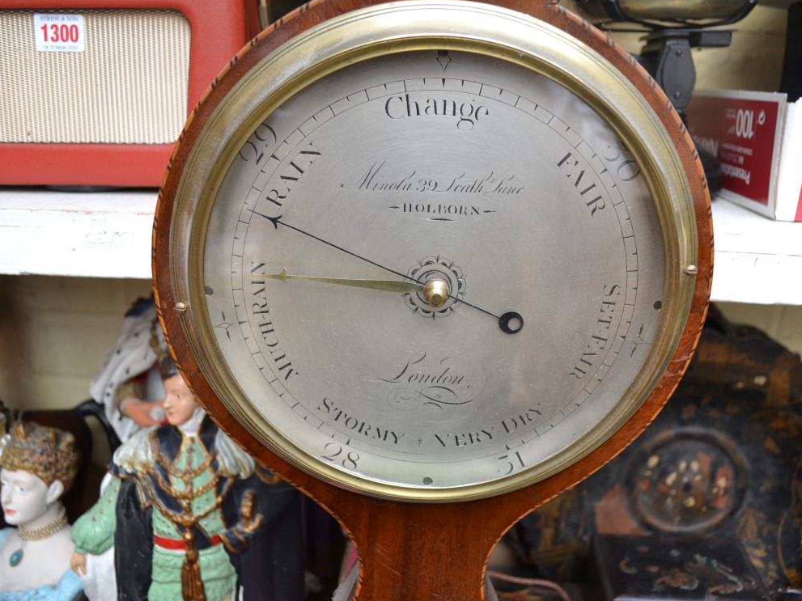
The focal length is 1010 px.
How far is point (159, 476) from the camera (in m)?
0.584
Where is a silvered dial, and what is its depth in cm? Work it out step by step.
Position in the image: (434, 273)
Opposite edges: (192, 281), (680, 266)
Size in the image = sqrt((680 - 192)**2 + (281 - 266)**2) = 488 px
Real size ~ 20.7 cm
Distance from the camera = focal length * real size / size in the image = 1010 * 20.7 / 488 = 42.8 cm
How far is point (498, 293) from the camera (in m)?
0.431
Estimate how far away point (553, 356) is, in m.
0.437
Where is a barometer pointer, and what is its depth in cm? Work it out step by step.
Position in the image: (426, 289)
Opposite edges: (252, 212), (523, 325)
Size in the image = sqrt((523 - 252)**2 + (325 - 212)**2) = 294 px
Real size ~ 12.4 cm
Distance from the camera = focal length * real size / size in the image = 1010 * 12.4 / 294 = 42.6 cm
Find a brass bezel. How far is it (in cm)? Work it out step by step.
Position in the image: (418, 36)
Opposite edges: (176, 208), (686, 178)
Size in the image = sqrt((686 - 176)**2 + (208 - 178)**2) = 511 px
Real size ~ 20.5 cm
Distance from the camera = focal length * real size / size in the image = 1010 * 20.5 / 511 = 40.5 cm
